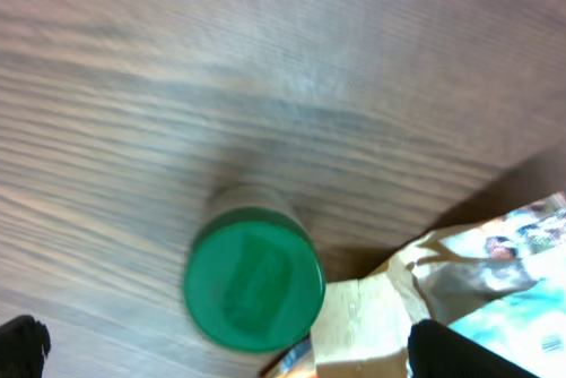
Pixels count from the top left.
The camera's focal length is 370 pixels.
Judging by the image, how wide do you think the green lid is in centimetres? 6.3
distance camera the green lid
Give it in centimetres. 16.4
